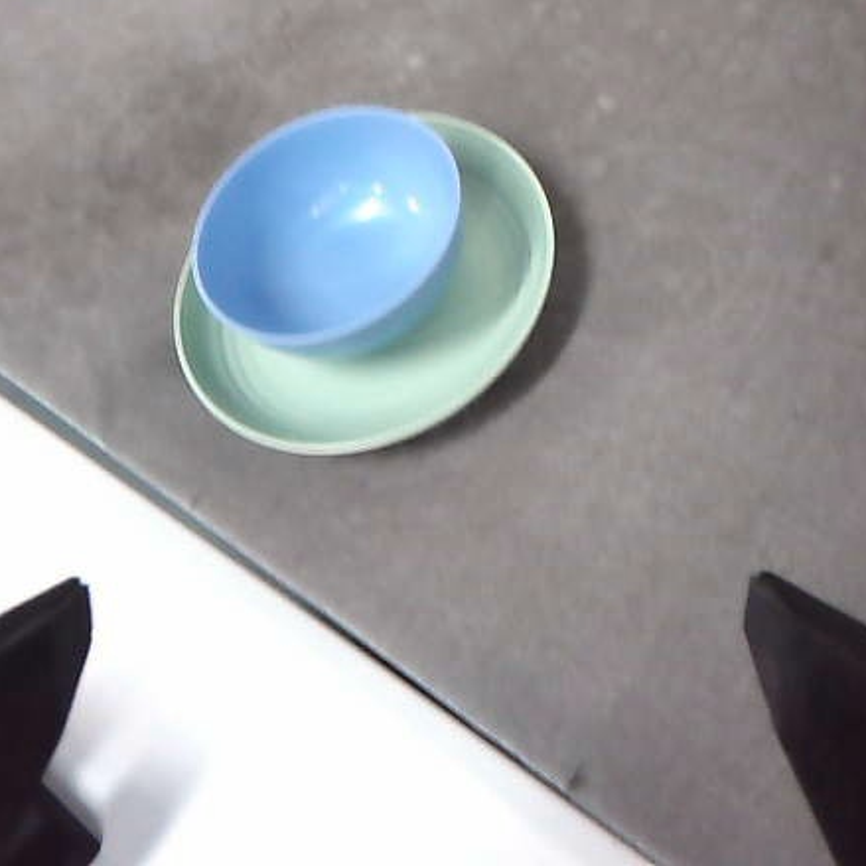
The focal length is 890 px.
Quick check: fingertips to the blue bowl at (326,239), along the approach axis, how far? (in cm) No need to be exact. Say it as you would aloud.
Thirty-six centimetres
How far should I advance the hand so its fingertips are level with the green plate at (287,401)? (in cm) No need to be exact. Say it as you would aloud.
Thirty centimetres
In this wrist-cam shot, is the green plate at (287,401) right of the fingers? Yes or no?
No
